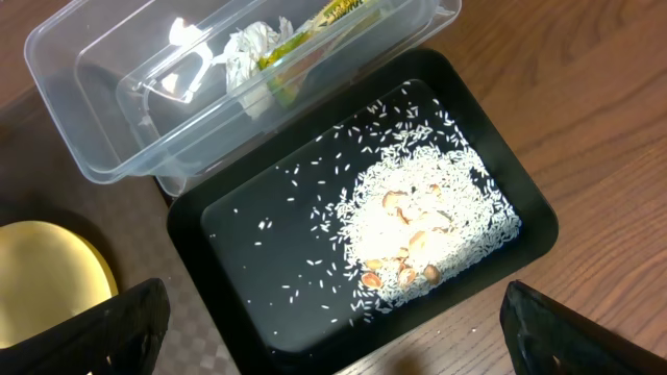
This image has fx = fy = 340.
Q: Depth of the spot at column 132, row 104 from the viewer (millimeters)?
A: 334 mm
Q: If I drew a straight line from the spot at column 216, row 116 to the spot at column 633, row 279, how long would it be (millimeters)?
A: 348 mm
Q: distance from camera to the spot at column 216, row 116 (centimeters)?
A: 23.8 cm
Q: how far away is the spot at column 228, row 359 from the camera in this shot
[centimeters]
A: 31.0 cm
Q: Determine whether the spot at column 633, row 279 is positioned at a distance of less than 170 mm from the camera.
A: nope
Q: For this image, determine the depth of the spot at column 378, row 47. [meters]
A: 0.297 m
